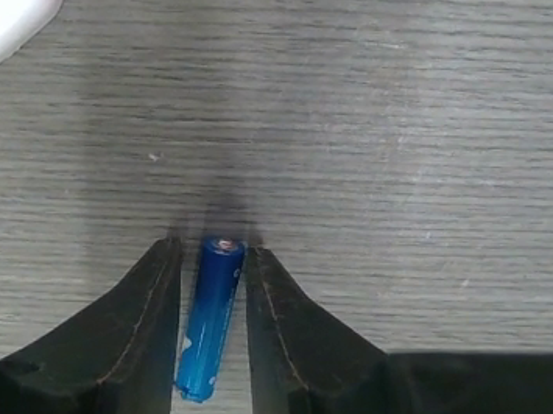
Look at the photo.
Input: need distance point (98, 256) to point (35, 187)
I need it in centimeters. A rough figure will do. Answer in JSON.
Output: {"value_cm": 2}
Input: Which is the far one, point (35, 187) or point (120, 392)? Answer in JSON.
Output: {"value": "point (35, 187)"}
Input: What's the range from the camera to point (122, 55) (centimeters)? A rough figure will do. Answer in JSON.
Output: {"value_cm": 13}
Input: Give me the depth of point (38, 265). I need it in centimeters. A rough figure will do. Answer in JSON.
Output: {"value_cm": 15}
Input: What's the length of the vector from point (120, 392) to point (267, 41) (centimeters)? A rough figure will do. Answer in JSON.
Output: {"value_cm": 9}
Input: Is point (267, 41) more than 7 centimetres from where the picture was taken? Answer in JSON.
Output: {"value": true}
